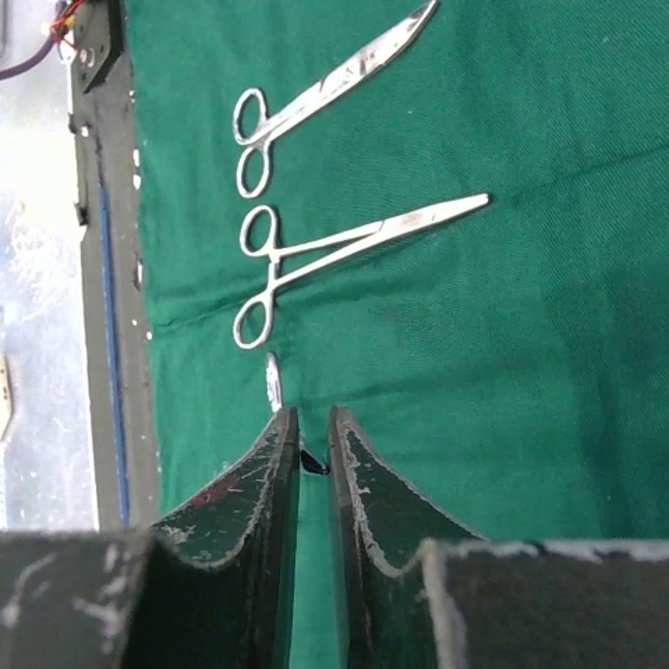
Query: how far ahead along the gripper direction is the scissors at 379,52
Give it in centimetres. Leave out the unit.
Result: 14.1
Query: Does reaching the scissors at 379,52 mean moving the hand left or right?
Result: right
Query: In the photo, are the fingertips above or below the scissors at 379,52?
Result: below
